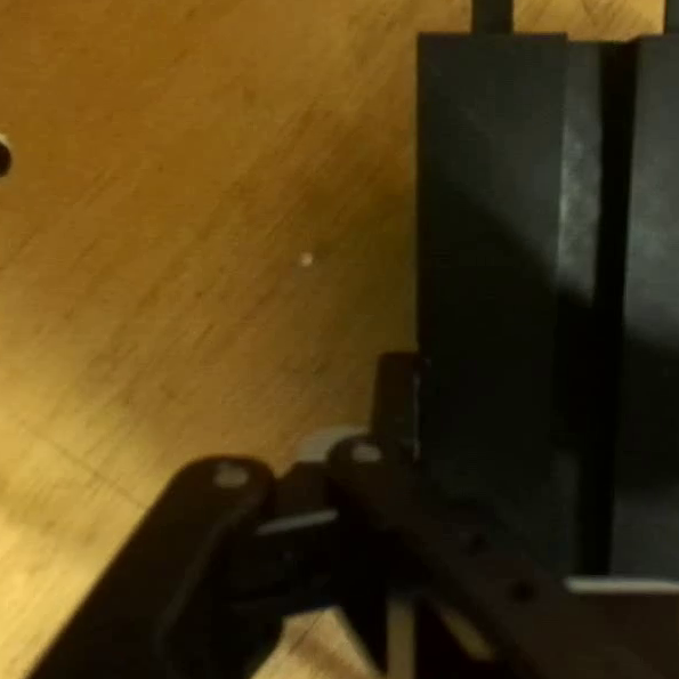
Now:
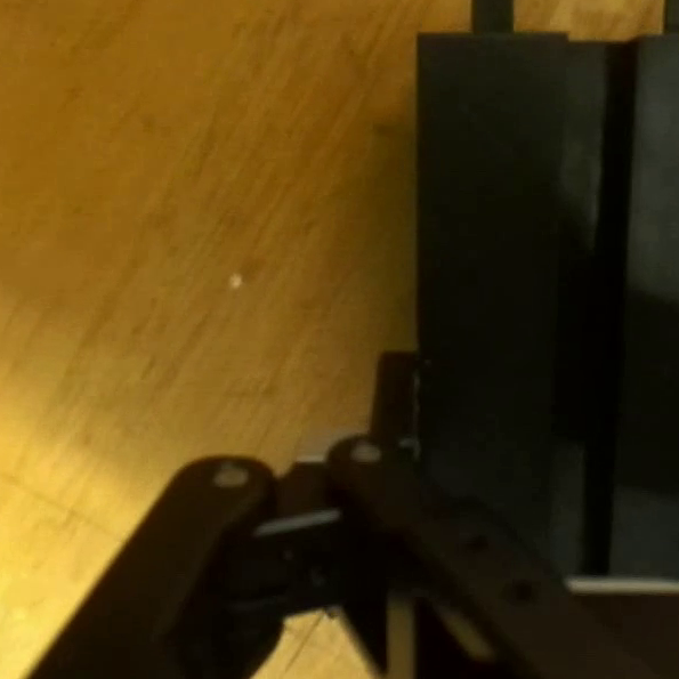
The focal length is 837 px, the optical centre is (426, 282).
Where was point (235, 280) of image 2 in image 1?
[306, 257]
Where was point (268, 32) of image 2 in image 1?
[379, 31]
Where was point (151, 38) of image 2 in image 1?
[267, 16]
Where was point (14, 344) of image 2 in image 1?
[70, 292]
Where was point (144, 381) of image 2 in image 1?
[198, 346]
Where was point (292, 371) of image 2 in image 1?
[346, 353]
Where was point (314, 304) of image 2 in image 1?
[378, 290]
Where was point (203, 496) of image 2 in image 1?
on the gripper
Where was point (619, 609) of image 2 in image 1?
on the gripper
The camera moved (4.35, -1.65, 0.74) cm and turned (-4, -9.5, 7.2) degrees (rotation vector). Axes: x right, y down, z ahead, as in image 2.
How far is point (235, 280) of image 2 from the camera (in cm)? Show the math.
In image 1: (306, 257)
Lens distortion: small
Without the rotation = (306, 257) rotated by (4, 9.5, -7.2) degrees = (439, 205)
Disparity in x = 439 - 235 = 204 px
Pixels from centre = 439 - 426 = 13 px
Depth = (focal length * move right - pixels from centre * move ahead) / disparity = (837 * 4.35 - 13 * 0.74) / 204 = (3640.95 - 9.62) / 204 = 3631.33 / 204 = 17.8 cm
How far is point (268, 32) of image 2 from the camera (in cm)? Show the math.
In image 1: (379, 31)
Lens distortion: small
Without the rotation = (379, 31) rotated by (4, 9.5, -7.2) degrees = (483, -35)
Disparity in x = 483 - 268 = 215 px
Pixels from centre = 483 - 426 = 57 px
Depth = (focal length * move right - pixels from centre * move ahead) / disparity = (837 * 4.35 - 57 * 0.74) / 215 = (3640.95 - 42.18) / 215 = 3598.77 / 215 = 16.7 cm
